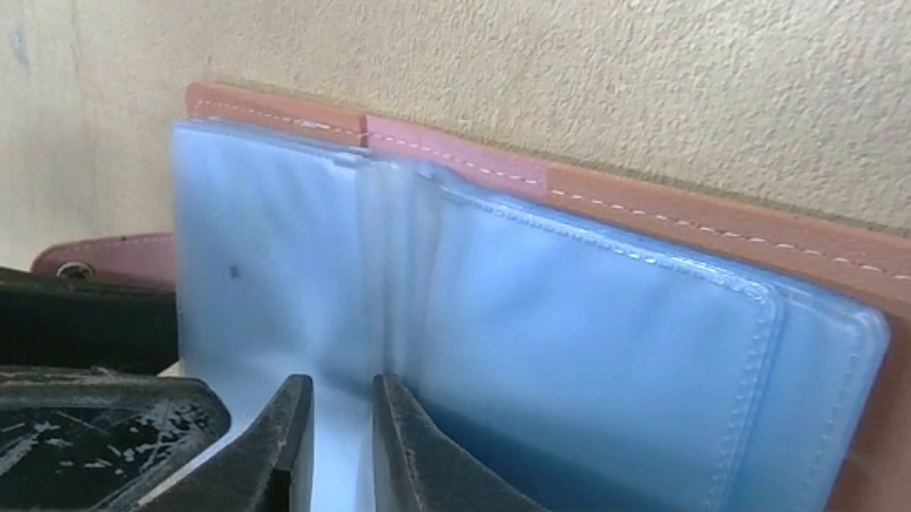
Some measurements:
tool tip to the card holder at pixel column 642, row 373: 64 millimetres
